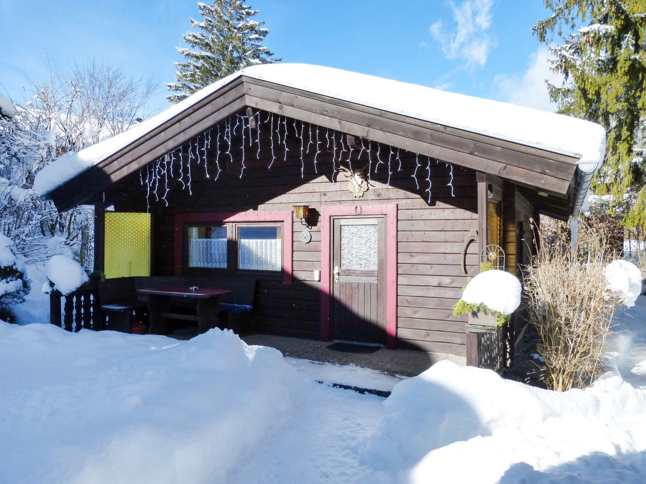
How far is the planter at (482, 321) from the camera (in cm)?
367.2
